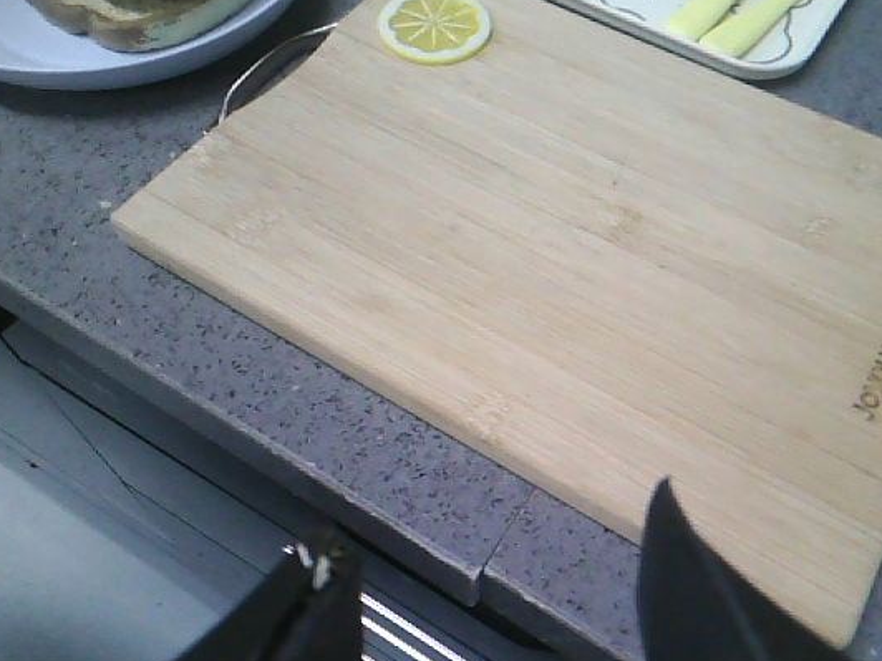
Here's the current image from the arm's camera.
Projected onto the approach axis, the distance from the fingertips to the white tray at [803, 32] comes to 38.6 cm.
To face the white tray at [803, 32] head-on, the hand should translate 17.1 cm to the right and 8.1 cm up.
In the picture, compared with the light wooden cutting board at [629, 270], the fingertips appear lower.
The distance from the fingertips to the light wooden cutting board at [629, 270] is 24.7 cm.
